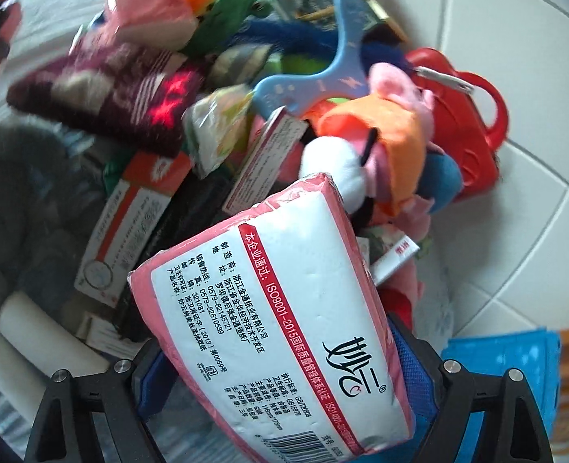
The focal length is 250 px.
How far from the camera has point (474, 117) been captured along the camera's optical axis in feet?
1.012

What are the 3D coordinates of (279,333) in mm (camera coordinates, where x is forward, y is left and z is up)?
(72, 2, -31)

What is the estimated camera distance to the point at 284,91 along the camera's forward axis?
0.217m

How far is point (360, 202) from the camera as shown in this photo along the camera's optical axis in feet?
0.647

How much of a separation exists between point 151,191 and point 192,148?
4.2 centimetres

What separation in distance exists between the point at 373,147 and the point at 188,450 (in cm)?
34.1

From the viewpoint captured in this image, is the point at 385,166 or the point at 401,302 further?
the point at 401,302

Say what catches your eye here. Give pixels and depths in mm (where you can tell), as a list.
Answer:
- blue bag (493, 356)
- blue plastic hanger (325, 72)
- maroon hat (109, 100): 110 mm
- white tiled floor (536, 67)
- red plastic case (463, 128): 322 mm

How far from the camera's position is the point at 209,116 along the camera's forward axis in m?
0.147

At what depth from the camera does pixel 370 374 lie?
7.1 cm

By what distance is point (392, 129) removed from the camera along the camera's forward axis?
189 mm

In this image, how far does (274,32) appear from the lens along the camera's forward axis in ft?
0.928

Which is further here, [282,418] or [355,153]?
[355,153]

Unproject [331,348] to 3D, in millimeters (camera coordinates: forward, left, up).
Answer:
(72, -15, -36)

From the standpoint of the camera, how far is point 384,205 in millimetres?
242

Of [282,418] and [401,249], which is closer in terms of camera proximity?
[282,418]

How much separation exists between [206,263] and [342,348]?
0.166 ft

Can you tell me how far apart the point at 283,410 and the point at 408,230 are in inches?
13.32
